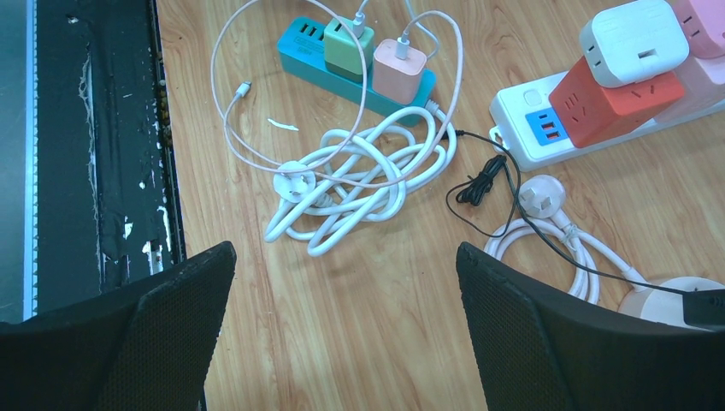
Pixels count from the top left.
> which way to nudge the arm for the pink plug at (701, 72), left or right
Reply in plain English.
Hmm, right.
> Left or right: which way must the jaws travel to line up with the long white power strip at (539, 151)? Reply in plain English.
Right, as far as I can tell.
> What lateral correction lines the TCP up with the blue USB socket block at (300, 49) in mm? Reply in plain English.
For the blue USB socket block at (300, 49): 53 mm left.
